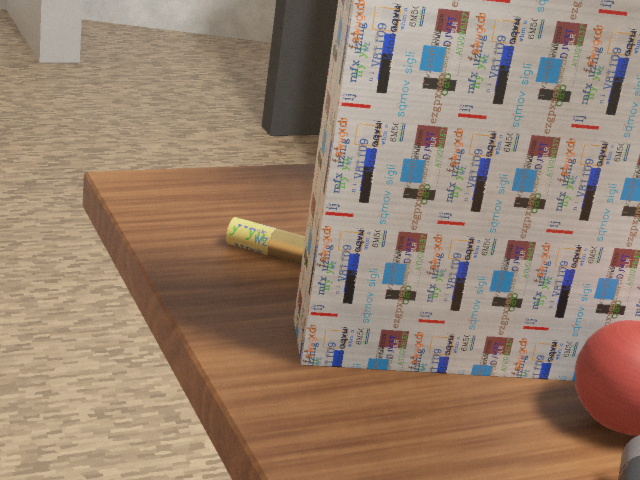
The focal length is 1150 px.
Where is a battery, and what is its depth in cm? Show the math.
Pixel: (265, 240)
Endpoints: (262, 253), (269, 227)
Size in the image = √((269 - 262)² + (253 - 227)²) = 27 px
Physical size ≈ 1.7 cm
Distance = focal length × physical size / size in the image = 1150 × 1.7 / 27 = 72.4 cm
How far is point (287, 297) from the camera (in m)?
0.70
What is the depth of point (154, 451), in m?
1.94
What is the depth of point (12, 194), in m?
2.78
